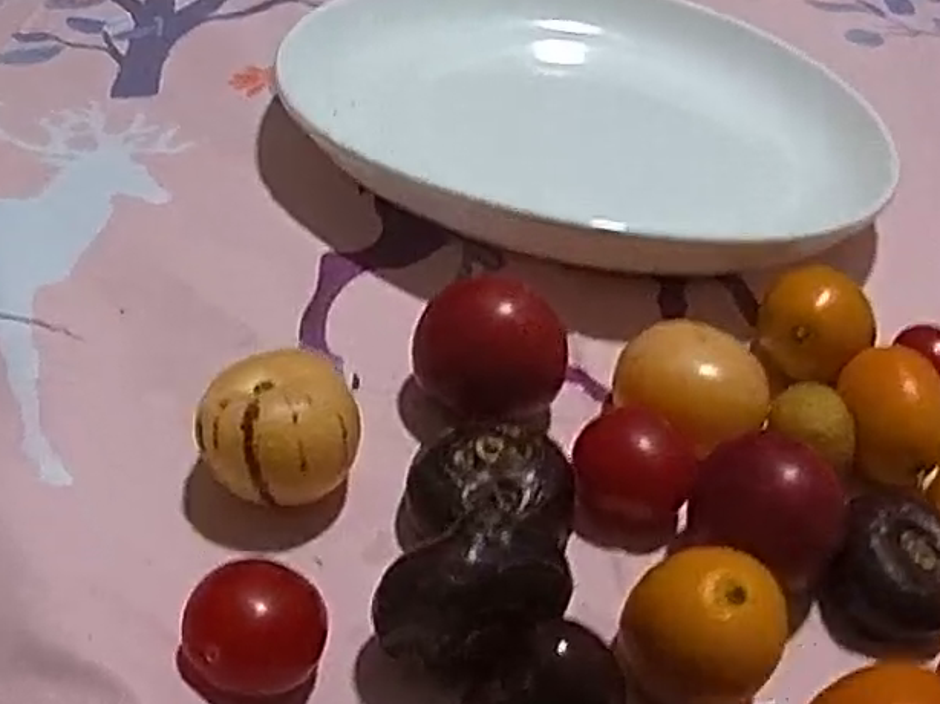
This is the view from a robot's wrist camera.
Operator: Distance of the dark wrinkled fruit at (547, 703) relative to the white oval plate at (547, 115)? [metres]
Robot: 0.290 metres
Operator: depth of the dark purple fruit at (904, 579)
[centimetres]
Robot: 19.4 centimetres
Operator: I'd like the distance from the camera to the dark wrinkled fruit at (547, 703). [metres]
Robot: 0.168 metres
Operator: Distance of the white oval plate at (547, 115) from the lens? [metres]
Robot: 0.379 metres
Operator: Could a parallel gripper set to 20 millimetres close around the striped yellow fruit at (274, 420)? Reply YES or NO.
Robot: NO
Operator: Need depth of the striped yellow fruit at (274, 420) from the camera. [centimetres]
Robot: 21.2 centimetres
